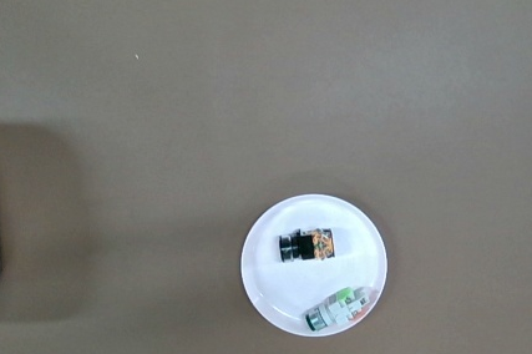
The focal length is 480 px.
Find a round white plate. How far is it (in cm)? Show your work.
Position in the image: (282, 291)
Edges: (242, 265), (386, 265)
Apparent size = 386 − 242 = 144 px
Real size ≈ 18.4 cm
Distance from the camera = focal length × real size ÷ apparent size = 480 × 18.4 ÷ 144 = 61.3 cm
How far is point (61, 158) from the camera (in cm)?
60.3
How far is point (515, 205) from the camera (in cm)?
62.4
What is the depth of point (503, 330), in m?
0.644
